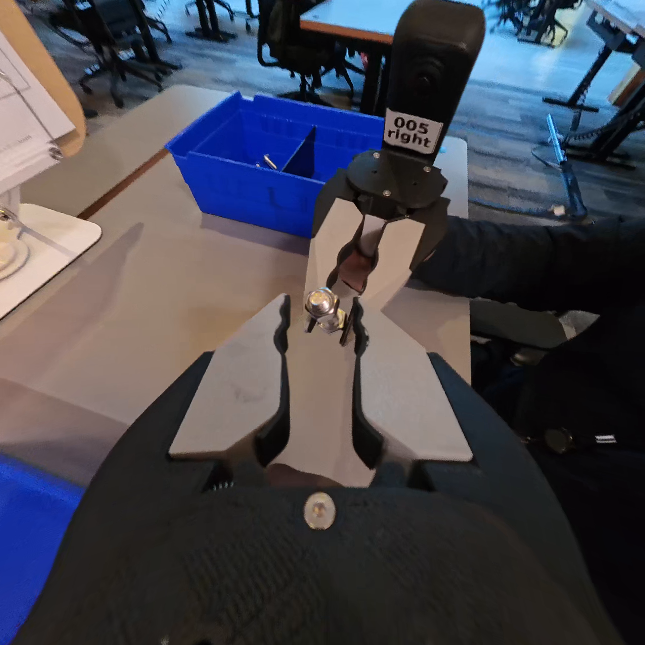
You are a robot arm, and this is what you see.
distance from camera to the spot at pixel (x=237, y=289)	14.2 inches.
depth to the spot at pixel (x=538, y=185)	79.1 inches.
which farther the spot at pixel (x=254, y=70) vs the spot at pixel (x=33, y=371)	The spot at pixel (x=254, y=70).
3D distance between the spot at pixel (x=237, y=289) and the spot at pixel (x=612, y=110)	181.9 inches.
the spot at pixel (x=335, y=311) observed depth	5.7 inches.
range the spot at pixel (x=335, y=311) to the spot at pixel (x=57, y=492)	7.2 inches.
closer: the spot at pixel (x=57, y=492) or the spot at pixel (x=612, y=110)	The spot at pixel (x=57, y=492).
